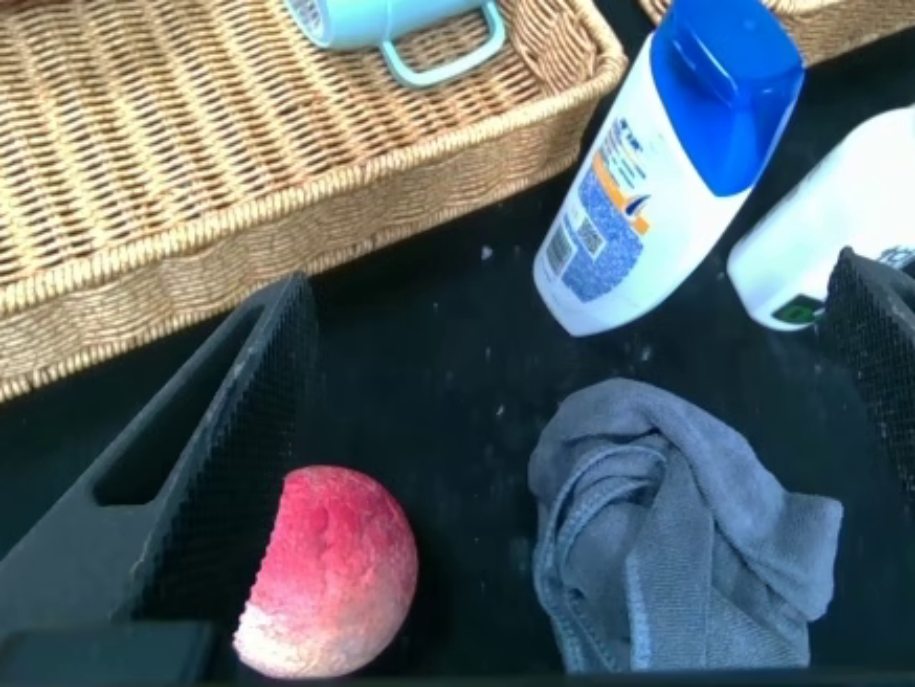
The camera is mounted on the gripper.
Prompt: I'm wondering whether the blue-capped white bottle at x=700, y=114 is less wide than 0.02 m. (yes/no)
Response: no

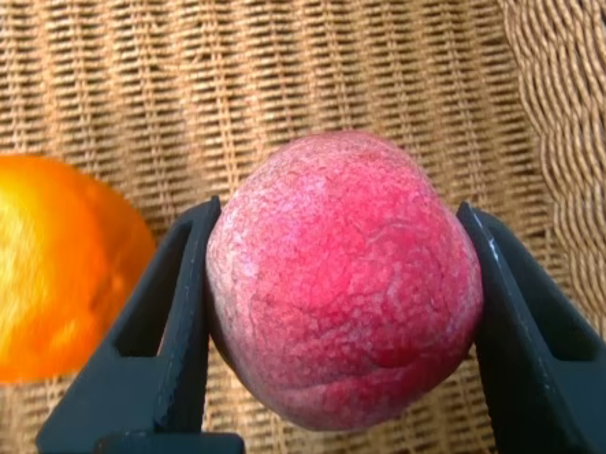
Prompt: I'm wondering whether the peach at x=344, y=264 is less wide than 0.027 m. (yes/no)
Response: no

